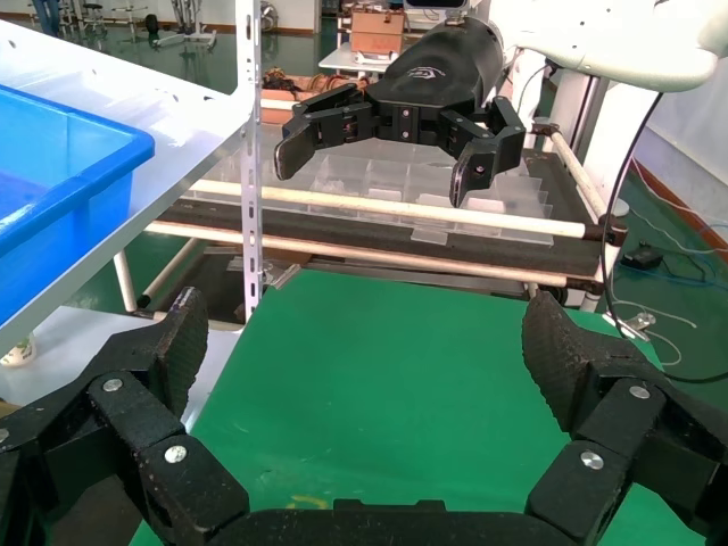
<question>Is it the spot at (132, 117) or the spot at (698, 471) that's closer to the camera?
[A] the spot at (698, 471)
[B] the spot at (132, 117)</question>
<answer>[A] the spot at (698, 471)</answer>
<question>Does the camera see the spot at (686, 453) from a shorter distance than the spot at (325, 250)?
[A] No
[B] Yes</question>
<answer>[B] Yes</answer>
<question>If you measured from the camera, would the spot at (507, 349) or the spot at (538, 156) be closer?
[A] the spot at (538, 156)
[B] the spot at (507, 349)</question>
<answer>[B] the spot at (507, 349)</answer>
